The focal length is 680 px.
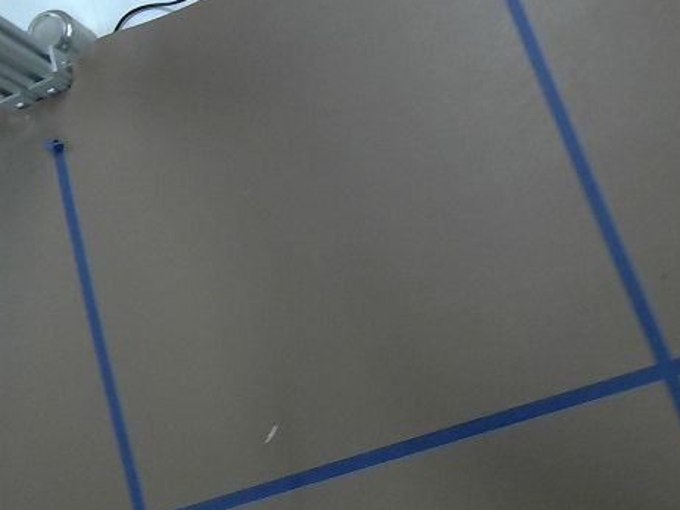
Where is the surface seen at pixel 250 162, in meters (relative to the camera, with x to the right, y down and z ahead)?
(-0.071, -0.074, 0.542)

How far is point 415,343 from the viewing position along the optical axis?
0.486 m

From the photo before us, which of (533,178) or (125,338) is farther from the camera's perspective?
(125,338)

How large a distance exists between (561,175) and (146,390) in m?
0.353

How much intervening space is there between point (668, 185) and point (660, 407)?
0.146 metres

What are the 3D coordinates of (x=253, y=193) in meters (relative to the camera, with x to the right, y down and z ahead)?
(-0.068, -0.049, 0.538)

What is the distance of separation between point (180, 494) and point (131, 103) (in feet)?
1.055

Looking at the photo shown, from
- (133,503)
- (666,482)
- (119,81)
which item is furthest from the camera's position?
(119,81)

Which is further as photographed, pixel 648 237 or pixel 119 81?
pixel 119 81

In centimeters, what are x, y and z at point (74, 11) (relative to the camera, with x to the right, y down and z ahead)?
(-29.2, -26.9, 74.0)

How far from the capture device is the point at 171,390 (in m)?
0.533

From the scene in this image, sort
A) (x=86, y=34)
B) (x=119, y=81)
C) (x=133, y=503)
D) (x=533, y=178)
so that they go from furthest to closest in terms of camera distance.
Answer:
(x=86, y=34) > (x=119, y=81) > (x=133, y=503) > (x=533, y=178)

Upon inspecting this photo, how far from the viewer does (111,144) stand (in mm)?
580

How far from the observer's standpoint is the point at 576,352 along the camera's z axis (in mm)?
456

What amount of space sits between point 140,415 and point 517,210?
327 mm

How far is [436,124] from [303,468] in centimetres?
27.0

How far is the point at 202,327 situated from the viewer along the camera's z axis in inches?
21.01

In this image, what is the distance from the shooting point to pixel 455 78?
1.659ft

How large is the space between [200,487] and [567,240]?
322 mm

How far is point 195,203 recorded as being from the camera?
0.551 m

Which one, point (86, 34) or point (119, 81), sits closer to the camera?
point (119, 81)

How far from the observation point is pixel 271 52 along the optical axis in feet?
1.809

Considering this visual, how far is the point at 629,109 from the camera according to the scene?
0.469 meters
